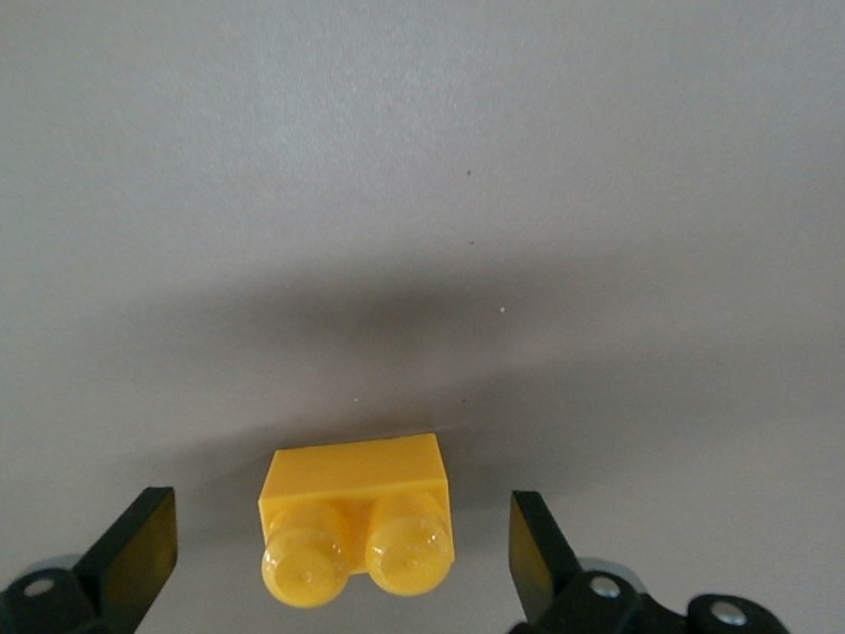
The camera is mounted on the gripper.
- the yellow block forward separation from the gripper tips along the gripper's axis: 0.02 m
